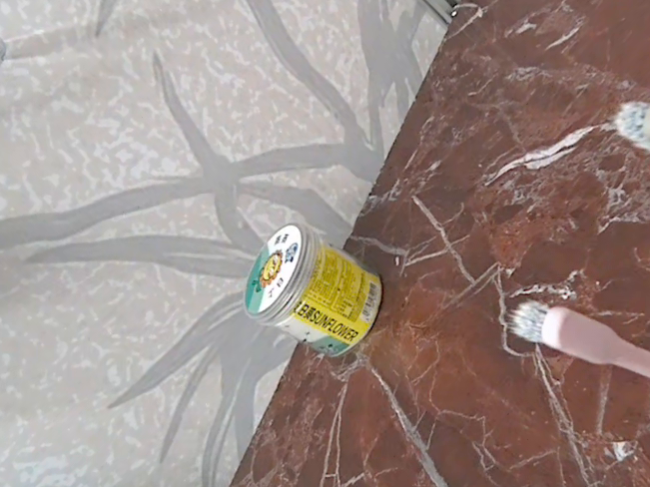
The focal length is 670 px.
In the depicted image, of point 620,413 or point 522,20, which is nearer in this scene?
point 620,413

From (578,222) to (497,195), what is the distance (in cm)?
9.2

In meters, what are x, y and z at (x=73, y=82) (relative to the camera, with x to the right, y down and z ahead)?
(-0.207, -0.127, 0.619)

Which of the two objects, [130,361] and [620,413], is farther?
[130,361]

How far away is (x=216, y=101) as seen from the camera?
2.202 ft

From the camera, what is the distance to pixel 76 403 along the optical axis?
2.117ft

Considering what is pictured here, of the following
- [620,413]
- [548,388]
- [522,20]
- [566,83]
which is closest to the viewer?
[620,413]

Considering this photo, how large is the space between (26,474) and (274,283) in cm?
28.1

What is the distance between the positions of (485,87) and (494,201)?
0.130m

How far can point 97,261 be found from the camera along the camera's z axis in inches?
25.27

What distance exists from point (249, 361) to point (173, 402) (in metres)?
0.080

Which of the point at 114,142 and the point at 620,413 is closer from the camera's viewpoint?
the point at 620,413

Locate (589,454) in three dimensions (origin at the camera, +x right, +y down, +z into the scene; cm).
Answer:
(14.7, 10.9, 35.1)

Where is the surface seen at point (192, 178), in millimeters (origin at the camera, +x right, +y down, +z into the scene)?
(-120, -57, 670)

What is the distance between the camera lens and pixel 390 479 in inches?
18.53

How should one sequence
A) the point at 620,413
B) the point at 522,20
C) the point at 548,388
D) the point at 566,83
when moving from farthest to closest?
the point at 522,20
the point at 566,83
the point at 548,388
the point at 620,413

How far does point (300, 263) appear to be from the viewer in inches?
21.19

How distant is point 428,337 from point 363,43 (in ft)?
1.147

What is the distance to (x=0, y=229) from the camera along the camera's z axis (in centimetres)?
60.8

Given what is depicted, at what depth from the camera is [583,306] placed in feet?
1.310

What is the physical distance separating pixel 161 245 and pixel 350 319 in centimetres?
20.7

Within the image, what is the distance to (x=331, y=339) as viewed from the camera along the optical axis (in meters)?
0.572

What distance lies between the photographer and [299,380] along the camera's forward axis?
0.628 meters
